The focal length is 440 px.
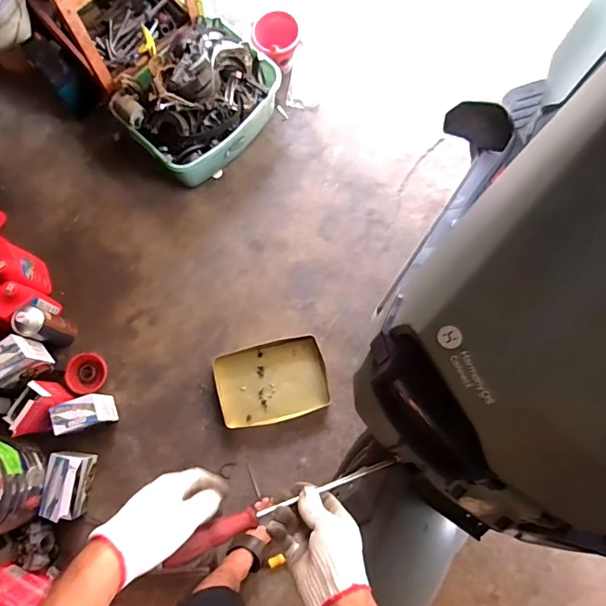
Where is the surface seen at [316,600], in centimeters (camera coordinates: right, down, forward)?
(1.1, 28.9, 40.7)

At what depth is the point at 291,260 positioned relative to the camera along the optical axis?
141.8cm

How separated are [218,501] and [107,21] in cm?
157.1

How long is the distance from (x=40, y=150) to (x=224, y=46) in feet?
2.36

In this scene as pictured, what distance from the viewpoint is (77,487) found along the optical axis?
3.641ft

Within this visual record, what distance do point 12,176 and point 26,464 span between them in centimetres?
99.0

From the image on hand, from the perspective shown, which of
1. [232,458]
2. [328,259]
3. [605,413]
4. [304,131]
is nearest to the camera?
[605,413]

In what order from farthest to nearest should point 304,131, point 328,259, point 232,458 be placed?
point 304,131
point 328,259
point 232,458

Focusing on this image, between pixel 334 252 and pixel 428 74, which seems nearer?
pixel 334 252

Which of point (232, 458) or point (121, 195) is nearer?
point (232, 458)

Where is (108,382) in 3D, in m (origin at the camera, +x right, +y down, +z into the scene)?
(-0.598, 0.250, 1.285)

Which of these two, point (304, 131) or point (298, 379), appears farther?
point (304, 131)

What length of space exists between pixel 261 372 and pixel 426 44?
1207 mm

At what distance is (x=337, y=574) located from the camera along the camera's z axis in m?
0.41

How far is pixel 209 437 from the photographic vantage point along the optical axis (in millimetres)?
1251

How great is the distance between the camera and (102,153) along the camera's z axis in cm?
149.3

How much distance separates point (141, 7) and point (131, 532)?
1.59 m

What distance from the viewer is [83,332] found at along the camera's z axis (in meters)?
1.34

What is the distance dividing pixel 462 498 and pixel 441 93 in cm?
140.3

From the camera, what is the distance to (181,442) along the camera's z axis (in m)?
1.25

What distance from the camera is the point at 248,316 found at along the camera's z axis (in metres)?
1.38

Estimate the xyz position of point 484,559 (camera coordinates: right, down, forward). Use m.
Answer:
(0.514, 0.748, 1.278)

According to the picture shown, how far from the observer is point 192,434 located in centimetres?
125.4
